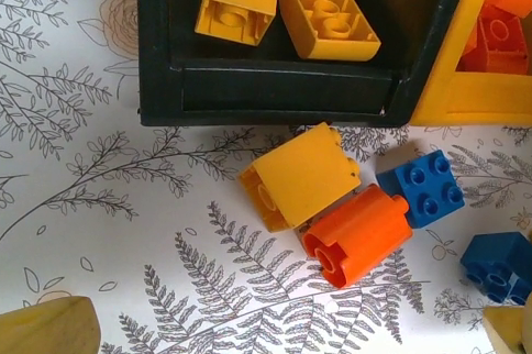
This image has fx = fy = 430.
Prompt: To tow the dark blue brick seen at column 507, row 266 over to the orange cylinder seen at column 358, row 234, which way should the robot drag it, right or left?
Response: left

Prompt: Were the dark blue brick seen at column 507, row 266 exchanged with an item placed at the very middle of the picture, in which direction, right or left, would the dark blue brick seen at column 507, row 266 be carried?
Response: left

Prompt: Is more or less of the orange cylinder seen at column 358, row 234 found on the photo's left half than on its right half?
Response: less

